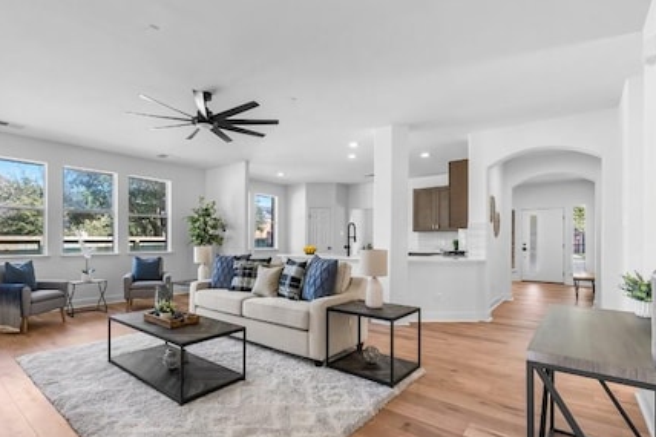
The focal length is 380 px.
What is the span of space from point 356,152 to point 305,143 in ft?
3.69

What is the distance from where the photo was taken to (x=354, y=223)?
10155mm

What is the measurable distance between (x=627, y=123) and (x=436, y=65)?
1766 millimetres

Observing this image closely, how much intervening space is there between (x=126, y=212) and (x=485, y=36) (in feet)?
18.9

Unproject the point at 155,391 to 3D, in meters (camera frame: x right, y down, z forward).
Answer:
(-1.22, 1.23, 2.49)

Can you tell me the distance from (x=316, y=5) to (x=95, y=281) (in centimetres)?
474

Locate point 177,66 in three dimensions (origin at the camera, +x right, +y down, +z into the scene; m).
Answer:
(-1.31, -1.29, 3.18)

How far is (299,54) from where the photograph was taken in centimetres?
318

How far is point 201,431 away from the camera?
203 cm

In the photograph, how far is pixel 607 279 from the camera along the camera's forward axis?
4.69 m

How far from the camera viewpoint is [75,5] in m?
2.29

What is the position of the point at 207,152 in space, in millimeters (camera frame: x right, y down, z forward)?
(-2092, -1119, 6378)

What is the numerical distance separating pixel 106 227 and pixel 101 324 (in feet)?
7.21

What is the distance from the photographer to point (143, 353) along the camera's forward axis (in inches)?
126

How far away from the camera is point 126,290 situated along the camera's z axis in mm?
5386

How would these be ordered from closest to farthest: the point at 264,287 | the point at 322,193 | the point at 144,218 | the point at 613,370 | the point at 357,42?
the point at 613,370
the point at 357,42
the point at 264,287
the point at 144,218
the point at 322,193

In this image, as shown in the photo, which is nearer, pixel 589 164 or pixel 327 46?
pixel 327 46

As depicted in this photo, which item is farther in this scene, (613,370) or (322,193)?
(322,193)

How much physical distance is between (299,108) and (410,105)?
3.97 feet

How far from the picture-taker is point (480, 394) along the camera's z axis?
2908 millimetres

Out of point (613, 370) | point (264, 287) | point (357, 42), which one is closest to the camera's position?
point (613, 370)

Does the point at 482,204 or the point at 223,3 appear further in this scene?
the point at 482,204

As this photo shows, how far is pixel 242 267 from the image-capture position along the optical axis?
435cm
